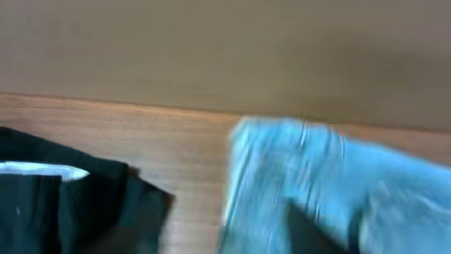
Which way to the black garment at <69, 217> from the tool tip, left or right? Hmm, left.
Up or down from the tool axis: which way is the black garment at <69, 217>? You'd move down.
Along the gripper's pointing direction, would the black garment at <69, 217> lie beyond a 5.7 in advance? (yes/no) no
